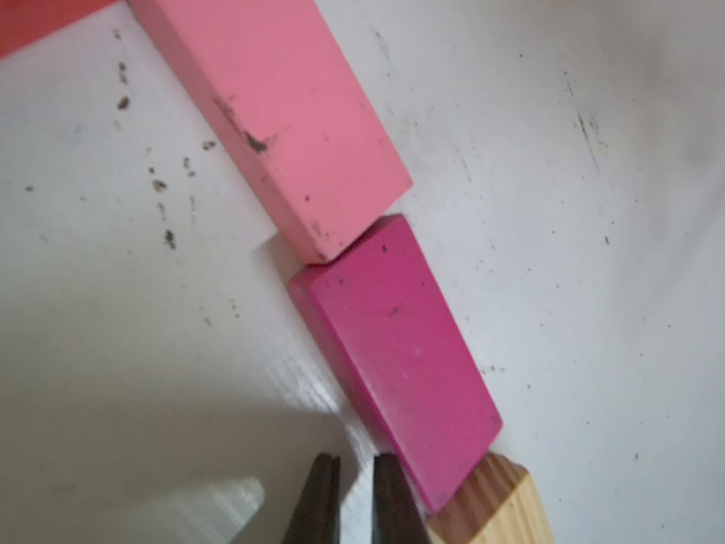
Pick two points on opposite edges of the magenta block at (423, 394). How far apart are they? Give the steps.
True size ~ 6.3 cm
Edges: (345, 251), (468, 475)
Size in pixels = sqrt((468 - 345)**2 + (475 - 251)**2) = 256 px
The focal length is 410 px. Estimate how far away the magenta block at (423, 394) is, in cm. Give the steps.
Distance = focal length * true size / size in pixels = 410 * 6.3 / 256 = 10.1 cm
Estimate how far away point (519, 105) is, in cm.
13.3
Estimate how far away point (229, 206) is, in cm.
8.8
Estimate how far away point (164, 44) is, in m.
0.079
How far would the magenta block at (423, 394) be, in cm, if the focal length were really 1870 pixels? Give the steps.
Distance = focal length * true size / size in pixels = 1870 * 6.3 / 256 = 46.0 cm
